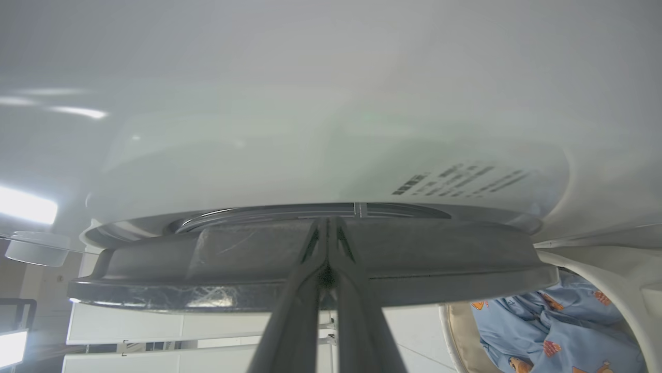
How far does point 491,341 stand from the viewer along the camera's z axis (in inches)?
15.57

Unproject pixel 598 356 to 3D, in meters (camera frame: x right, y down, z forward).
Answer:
(0.310, 0.197, 0.267)

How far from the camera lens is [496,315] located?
38.2 centimetres

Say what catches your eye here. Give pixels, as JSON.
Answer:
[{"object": "washing machine door", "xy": [414, 259]}]

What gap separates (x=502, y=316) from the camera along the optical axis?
0.369 m

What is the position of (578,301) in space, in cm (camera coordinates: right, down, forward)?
(30.9, 14.5, 29.7)

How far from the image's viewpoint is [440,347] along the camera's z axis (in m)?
0.801

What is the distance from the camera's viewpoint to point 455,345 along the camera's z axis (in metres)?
0.465

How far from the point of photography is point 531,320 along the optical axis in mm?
331

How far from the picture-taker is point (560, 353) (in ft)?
0.943

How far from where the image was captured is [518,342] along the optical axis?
341 millimetres
